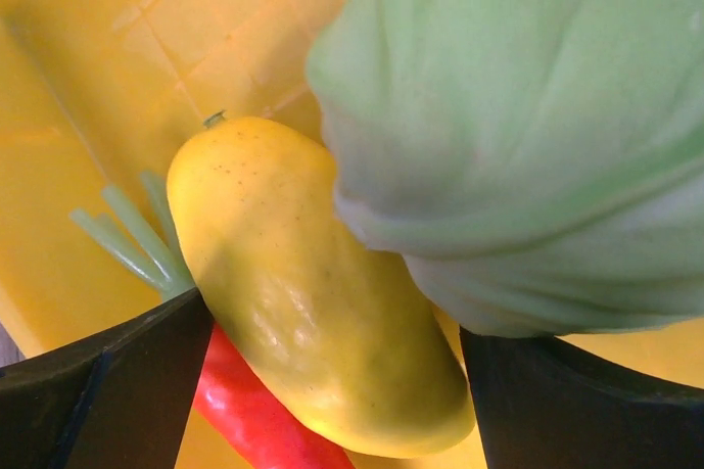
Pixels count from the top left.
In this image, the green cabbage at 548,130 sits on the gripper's right.
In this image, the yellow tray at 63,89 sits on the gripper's left.
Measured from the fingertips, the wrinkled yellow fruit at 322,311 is 0.03m away.
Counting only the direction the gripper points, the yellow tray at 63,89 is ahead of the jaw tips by 0.08m.
